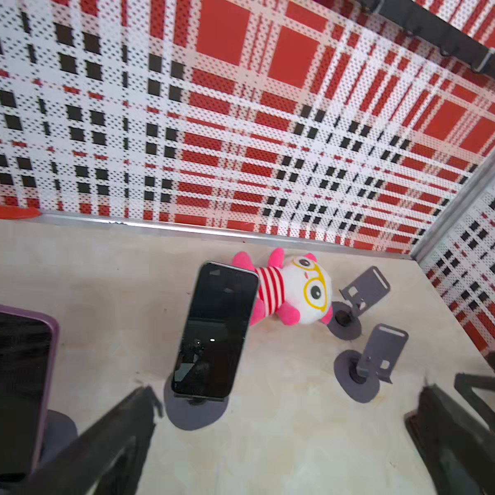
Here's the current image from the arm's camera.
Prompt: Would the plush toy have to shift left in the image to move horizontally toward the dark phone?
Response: yes

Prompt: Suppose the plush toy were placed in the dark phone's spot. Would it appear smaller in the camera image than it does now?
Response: no

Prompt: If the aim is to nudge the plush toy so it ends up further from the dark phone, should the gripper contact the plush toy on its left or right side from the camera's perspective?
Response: left

